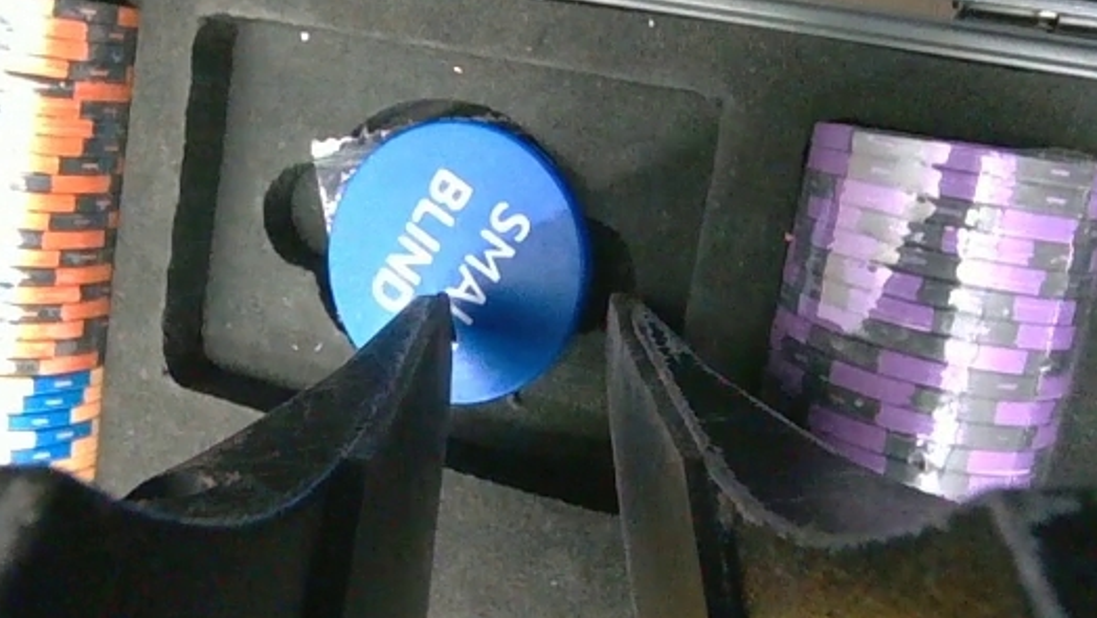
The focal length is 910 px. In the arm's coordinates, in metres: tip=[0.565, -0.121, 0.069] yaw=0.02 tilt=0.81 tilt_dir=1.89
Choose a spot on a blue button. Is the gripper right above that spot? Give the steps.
Blue button: pixel (457, 225)
Where the gripper would land: (524, 363)
Gap right in the picture ≈ -0.012 m
Gap up in the picture ≈ 0.023 m
Picture right, in the arm's axes = (cos(yaw), sin(yaw)) = (cos(0.02), sin(0.02)) = (1.000, 0.020)
Picture up, in the arm's axes = (-sin(yaw), cos(yaw)) = (-0.020, 1.000)
Move = gap right × picture right + gap up × picture up = -0.012 × (1.000, 0.020) + 0.023 × (-0.020, 1.000) = (-0.012, 0.023) m
New position = tip + move = (0.565, -0.121) + (-0.012, 0.023) = (0.553, -0.098) m
Distance to move = √((-0.012)² + 0.023²) = 0.026 m
Lined up (within 0.02 m)? 0.026 ≥ 0.02, so no
